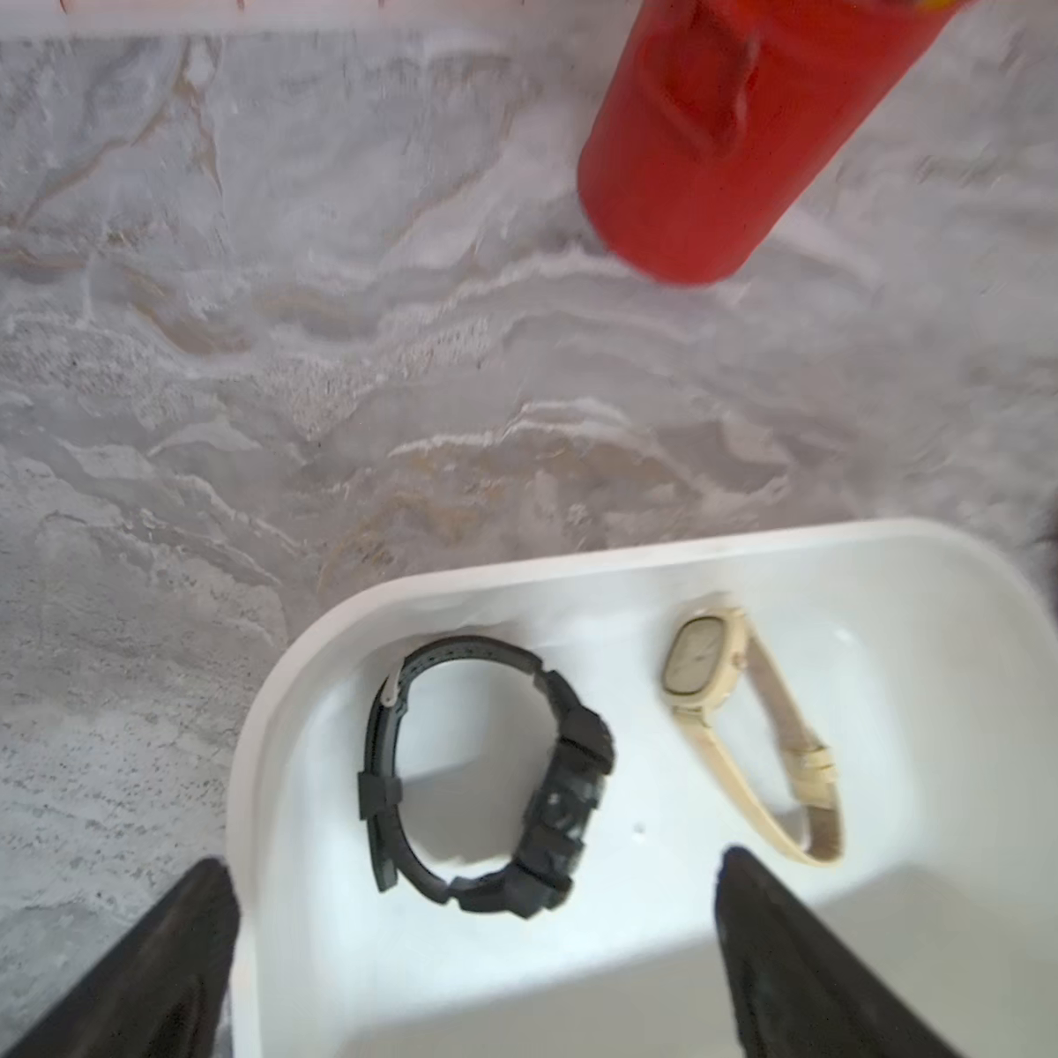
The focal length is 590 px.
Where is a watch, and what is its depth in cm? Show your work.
Position in the image: (528, 887)
Opposite edges: (365, 748), (600, 801)
Apparent size = sqrt((600 - 365)^2 + (801 - 748)^2) = 241 px
Actual size: about 6.9 cm
Distance = focal length * actual size / apparent size = 590 * 6.9 / 241 = 16.9 cm
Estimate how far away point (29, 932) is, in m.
0.17
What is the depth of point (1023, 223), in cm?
31.2
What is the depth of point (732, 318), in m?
0.26
